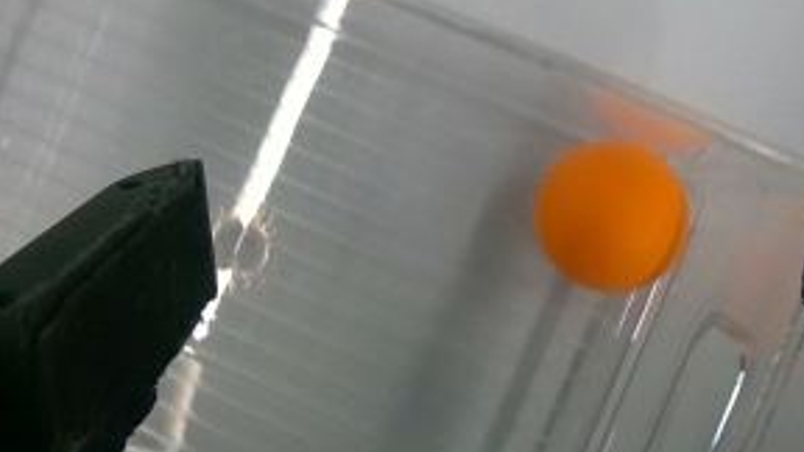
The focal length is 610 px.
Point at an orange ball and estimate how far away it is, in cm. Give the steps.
Position in the image: (612, 205)
Edge pixels: (612, 143), (612, 291)
Apparent span = 291 - 143 = 148 px
Physical span: about 3.8 cm
Distance = focal length * physical span / apparent span = 610 * 3.8 / 148 = 15.7 cm
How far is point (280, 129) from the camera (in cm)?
20.0
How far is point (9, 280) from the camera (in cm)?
5.8
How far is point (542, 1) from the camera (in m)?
0.195
